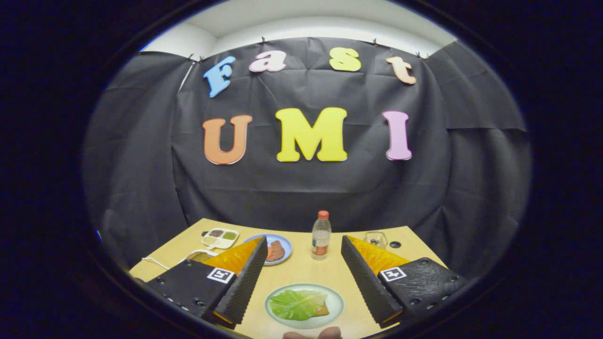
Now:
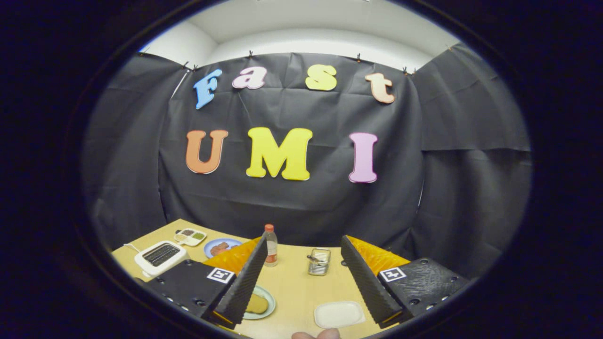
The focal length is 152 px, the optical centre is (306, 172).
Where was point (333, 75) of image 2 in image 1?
[356, 57]
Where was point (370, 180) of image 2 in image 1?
[406, 157]
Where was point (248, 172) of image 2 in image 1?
[280, 157]
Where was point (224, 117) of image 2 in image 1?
[245, 102]
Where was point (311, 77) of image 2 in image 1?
[335, 59]
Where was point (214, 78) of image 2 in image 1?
[226, 65]
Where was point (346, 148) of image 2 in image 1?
[379, 126]
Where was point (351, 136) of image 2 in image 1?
[384, 114]
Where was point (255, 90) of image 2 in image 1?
[277, 72]
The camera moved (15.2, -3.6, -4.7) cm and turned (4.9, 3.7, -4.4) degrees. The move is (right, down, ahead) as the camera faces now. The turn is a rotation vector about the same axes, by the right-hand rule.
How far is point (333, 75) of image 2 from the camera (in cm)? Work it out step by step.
In image 1: (356, 57)
Lens distortion: too large to triangulate
Depth by eye ≈ 77.3 cm
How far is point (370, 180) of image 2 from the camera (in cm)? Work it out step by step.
In image 1: (406, 157)
Lens distortion: too large to triangulate
Depth by eye ≈ 80.4 cm
